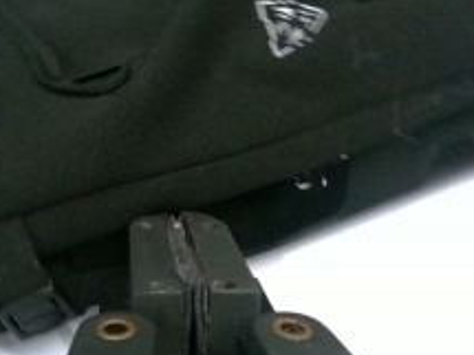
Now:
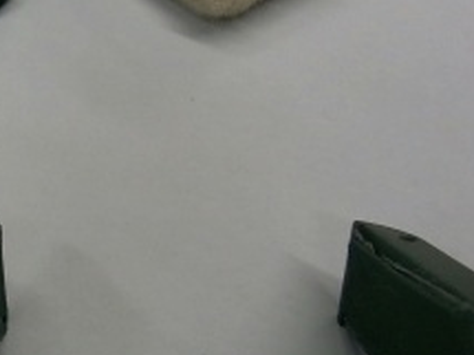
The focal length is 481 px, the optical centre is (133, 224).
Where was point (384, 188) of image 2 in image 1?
out of view
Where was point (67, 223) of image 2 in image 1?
out of view
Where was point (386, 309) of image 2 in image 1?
on the gripper
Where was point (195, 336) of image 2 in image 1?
out of view
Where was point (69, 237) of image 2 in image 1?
out of view
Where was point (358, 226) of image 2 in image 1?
on the gripper
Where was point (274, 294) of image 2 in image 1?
out of view
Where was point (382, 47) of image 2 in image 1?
out of view
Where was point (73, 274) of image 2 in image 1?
out of view
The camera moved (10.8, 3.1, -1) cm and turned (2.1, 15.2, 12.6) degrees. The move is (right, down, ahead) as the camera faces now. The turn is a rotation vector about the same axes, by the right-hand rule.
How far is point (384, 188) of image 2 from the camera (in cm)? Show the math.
In image 1: out of view, so can't triangulate
Depth by eye ≈ 12.5 cm
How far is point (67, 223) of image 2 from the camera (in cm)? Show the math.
In image 1: out of view, so can't triangulate
Depth by eye ≈ 12.0 cm
